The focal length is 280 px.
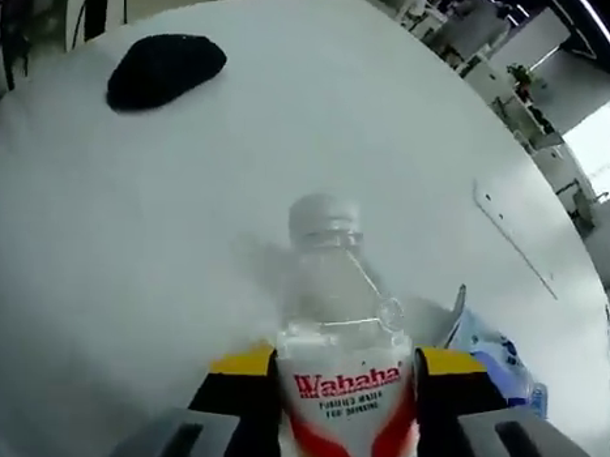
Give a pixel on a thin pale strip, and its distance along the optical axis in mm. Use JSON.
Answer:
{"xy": [517, 239], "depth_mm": 323}

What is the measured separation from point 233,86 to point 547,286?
1.742 ft

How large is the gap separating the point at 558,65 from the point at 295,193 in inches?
255.38

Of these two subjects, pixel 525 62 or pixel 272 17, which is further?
pixel 525 62

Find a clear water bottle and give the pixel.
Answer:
(344, 362)

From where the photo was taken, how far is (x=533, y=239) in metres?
0.363

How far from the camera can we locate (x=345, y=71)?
0.303 meters

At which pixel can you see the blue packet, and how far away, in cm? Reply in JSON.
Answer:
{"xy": [499, 362], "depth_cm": 18.7}

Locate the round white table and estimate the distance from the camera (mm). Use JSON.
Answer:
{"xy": [120, 244], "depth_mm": 124}

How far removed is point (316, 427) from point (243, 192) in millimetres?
136

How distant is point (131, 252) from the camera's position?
12.5cm

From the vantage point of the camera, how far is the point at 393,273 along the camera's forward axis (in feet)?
0.627

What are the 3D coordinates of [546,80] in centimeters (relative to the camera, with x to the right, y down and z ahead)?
(473.2, -310.7, 332.6)

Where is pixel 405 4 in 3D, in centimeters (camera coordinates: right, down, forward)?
(69.7, -177.2, 152.2)

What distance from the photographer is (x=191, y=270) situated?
136 mm

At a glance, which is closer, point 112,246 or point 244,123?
point 112,246

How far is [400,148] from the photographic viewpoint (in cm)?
27.2

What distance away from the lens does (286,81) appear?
0.240m

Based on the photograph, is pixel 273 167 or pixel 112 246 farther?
pixel 273 167

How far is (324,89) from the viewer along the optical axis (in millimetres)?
261

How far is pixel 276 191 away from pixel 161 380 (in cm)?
13.3
